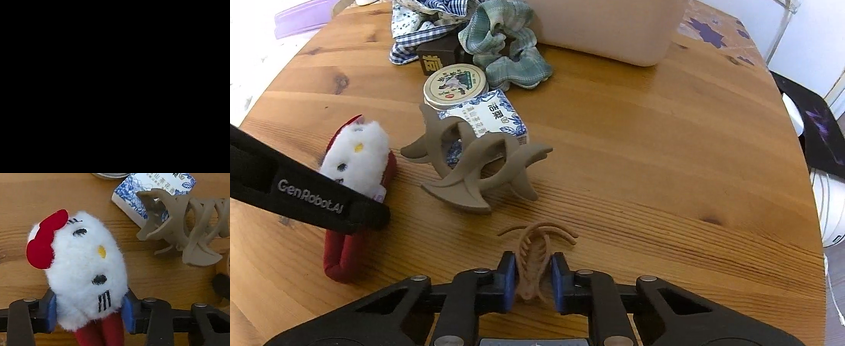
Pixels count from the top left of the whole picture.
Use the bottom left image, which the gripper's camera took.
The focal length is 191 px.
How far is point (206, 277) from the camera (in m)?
0.161
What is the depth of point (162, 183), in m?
0.150
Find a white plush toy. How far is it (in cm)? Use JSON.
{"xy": [82, 270], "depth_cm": 10.5}
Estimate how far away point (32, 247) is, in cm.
10.9
